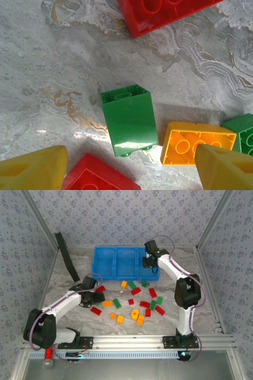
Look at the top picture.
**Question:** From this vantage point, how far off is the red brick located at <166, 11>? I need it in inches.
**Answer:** 4 in

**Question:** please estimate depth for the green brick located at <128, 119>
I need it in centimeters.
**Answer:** 10 cm

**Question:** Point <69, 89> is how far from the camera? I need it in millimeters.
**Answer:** 118 mm

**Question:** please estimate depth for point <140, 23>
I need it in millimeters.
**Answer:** 110 mm

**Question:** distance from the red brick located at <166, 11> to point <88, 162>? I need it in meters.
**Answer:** 0.12 m

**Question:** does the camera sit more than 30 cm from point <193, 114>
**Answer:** no

